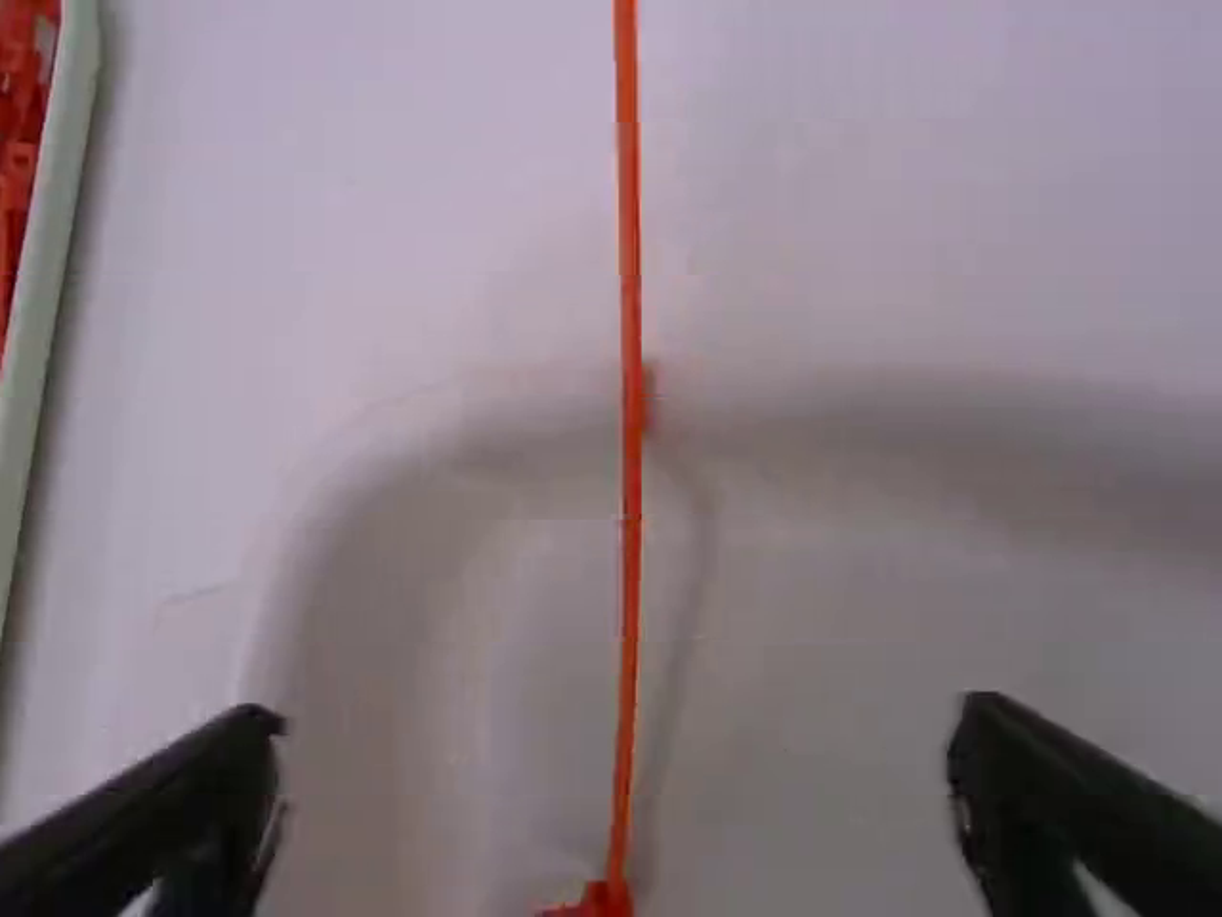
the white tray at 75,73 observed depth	200 millimetres.
